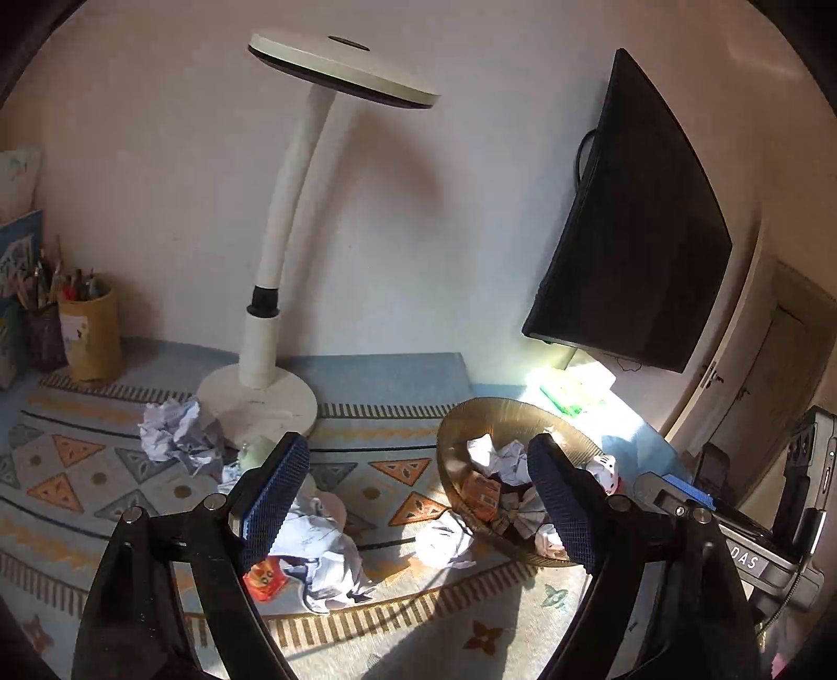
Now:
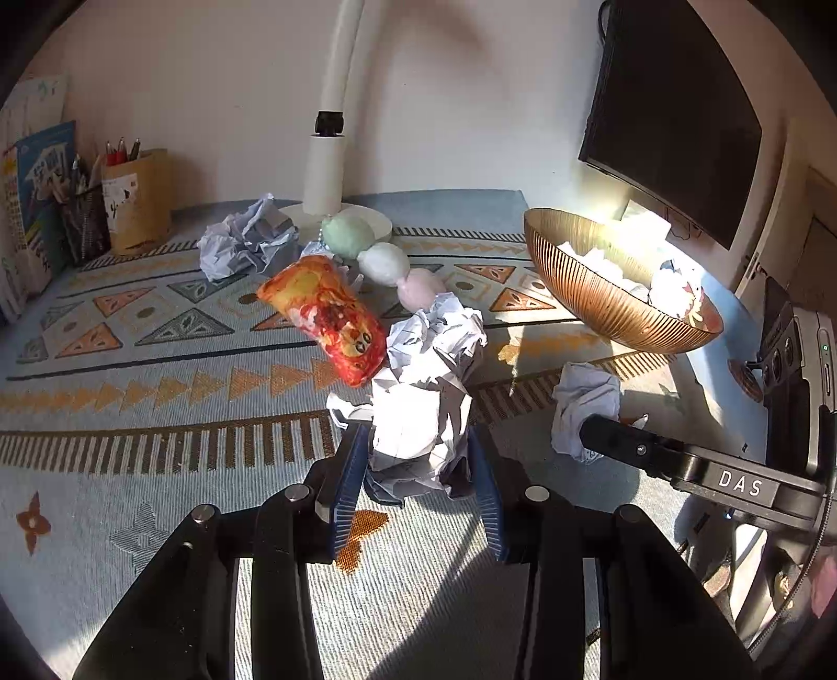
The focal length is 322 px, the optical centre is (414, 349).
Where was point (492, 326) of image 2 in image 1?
[386, 544]
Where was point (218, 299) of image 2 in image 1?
[157, 486]
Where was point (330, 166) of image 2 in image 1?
[263, 345]
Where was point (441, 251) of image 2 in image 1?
[360, 443]
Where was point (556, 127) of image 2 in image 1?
[508, 287]
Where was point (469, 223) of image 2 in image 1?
[399, 395]
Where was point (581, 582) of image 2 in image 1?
on the gripper
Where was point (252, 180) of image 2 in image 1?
[198, 323]
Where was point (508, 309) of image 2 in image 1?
[407, 521]
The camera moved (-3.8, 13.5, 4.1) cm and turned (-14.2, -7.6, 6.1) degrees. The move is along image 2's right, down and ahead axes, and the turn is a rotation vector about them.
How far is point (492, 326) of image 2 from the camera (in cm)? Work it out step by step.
Same point in image 1: (386, 544)
Lens distortion: too large to triangulate
Depth by eye: about 26.3 cm
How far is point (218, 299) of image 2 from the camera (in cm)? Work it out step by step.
Same point in image 1: (157, 486)
Lens distortion: too large to triangulate
Depth by eye: about 22.8 cm
